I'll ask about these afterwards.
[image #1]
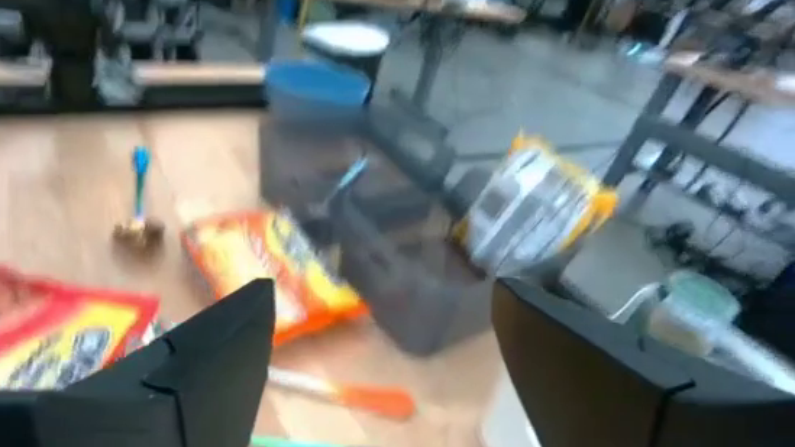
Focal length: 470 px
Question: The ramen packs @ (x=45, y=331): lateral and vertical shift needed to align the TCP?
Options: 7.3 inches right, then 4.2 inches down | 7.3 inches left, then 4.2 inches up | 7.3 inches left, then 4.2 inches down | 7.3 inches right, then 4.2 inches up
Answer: 7.3 inches left, then 4.2 inches down

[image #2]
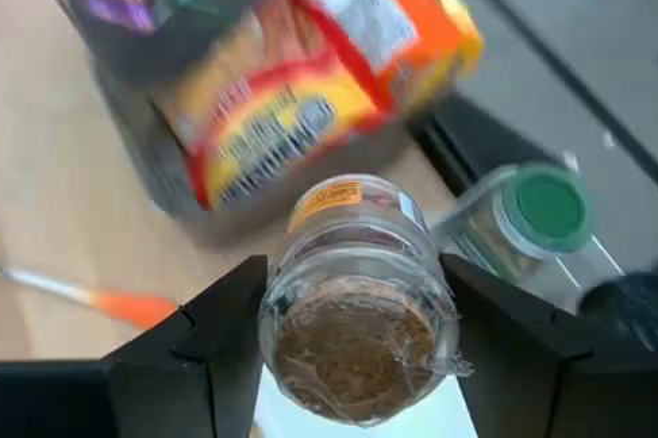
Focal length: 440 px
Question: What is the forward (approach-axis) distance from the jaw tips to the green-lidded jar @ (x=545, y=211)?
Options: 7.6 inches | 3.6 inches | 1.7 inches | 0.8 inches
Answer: 3.6 inches

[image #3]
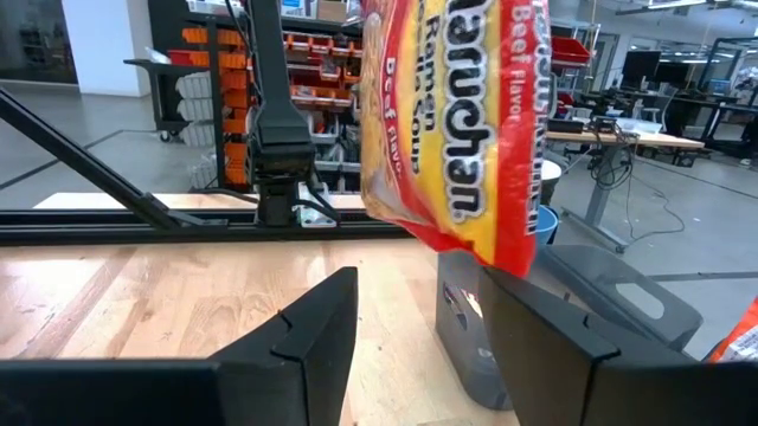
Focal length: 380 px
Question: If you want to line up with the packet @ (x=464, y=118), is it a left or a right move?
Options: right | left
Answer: right

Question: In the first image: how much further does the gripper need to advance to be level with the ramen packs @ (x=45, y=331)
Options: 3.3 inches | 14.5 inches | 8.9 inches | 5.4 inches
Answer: 5.4 inches

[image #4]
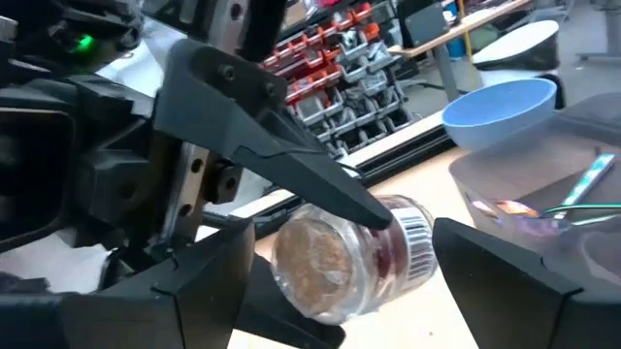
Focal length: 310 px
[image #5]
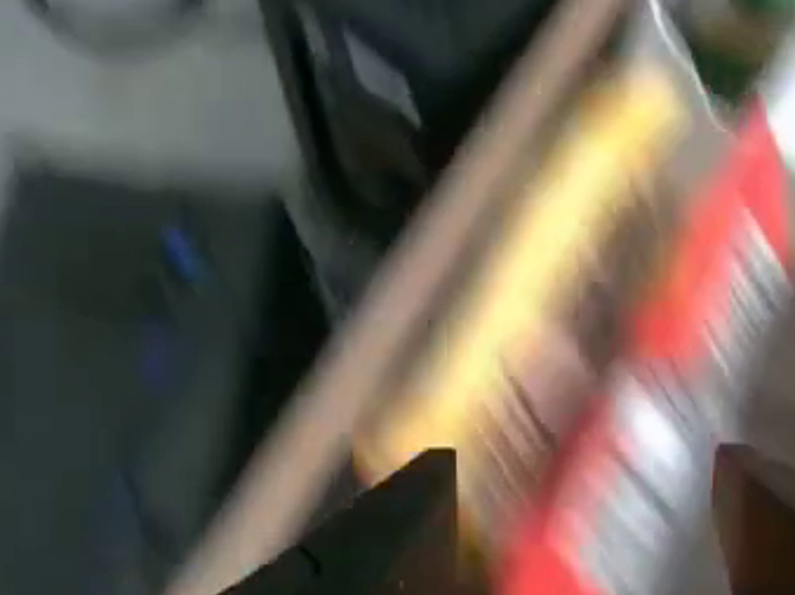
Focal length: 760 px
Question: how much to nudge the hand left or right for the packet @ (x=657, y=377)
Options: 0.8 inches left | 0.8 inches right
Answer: 0.8 inches right

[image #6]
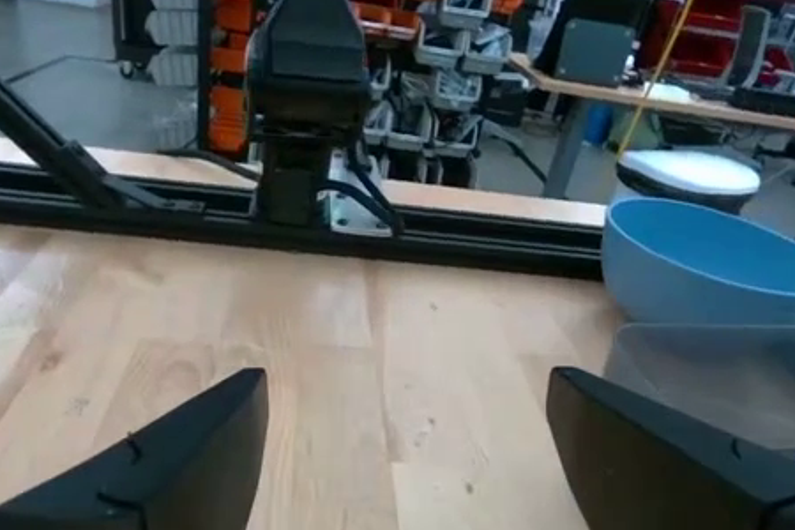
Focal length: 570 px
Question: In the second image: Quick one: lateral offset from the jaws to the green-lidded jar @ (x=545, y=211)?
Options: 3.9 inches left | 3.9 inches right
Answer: 3.9 inches right

